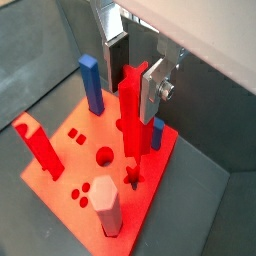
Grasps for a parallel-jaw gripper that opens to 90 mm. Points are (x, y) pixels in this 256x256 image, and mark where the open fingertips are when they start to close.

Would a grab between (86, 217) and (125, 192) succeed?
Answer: Yes

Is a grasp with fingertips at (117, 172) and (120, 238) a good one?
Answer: Yes

